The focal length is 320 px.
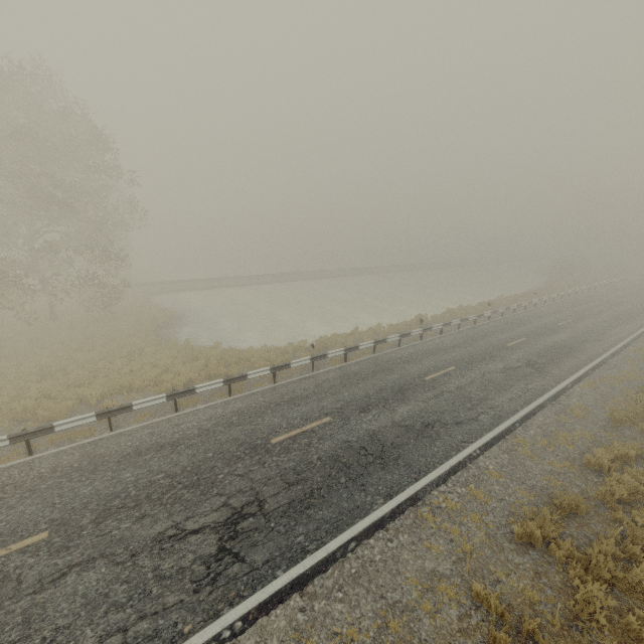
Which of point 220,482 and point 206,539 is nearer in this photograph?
point 206,539

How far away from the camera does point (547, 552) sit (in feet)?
21.5

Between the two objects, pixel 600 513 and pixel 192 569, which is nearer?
pixel 192 569

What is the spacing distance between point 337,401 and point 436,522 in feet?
17.6

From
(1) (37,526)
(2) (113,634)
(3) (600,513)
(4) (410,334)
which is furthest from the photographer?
(4) (410,334)

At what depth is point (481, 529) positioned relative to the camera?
7.08 metres

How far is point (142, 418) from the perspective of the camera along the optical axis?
11305 mm

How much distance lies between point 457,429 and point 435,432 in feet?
2.64

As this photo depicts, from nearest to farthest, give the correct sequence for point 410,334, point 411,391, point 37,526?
1. point 37,526
2. point 411,391
3. point 410,334

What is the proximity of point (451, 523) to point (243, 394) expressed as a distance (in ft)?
27.5

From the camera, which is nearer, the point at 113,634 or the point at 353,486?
the point at 113,634

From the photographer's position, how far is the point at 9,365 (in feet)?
52.5

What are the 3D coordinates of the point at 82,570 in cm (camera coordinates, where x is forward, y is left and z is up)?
(597, 445, -460)

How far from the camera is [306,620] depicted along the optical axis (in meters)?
5.42

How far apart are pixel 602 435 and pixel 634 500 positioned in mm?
3201

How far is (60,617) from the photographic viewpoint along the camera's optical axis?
5254 mm

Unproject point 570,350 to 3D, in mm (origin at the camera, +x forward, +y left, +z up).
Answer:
(17438, -13432, -1553)

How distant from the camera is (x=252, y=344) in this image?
20.4 m

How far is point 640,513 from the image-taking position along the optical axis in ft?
24.0

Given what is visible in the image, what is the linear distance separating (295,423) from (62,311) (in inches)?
1009

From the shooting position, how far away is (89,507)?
7332mm

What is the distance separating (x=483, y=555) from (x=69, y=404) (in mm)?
13772
